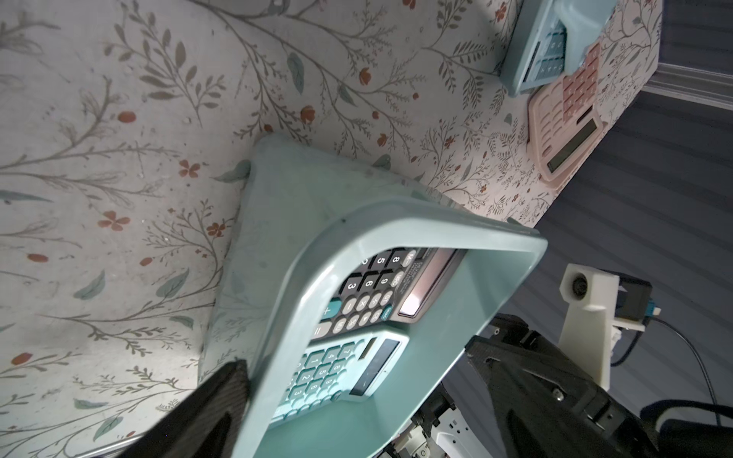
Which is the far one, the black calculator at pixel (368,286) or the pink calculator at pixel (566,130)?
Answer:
It's the pink calculator.
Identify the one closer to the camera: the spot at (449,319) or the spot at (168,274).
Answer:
Pretty sure it's the spot at (168,274).
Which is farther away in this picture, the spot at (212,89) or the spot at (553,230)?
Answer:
The spot at (553,230).
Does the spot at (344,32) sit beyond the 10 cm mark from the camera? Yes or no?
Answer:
Yes
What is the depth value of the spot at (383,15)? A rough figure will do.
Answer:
About 18 cm from the camera.
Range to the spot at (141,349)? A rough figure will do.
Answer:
Around 22 cm.
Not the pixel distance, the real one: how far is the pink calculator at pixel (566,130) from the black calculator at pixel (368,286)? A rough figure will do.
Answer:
It's about 38 cm.
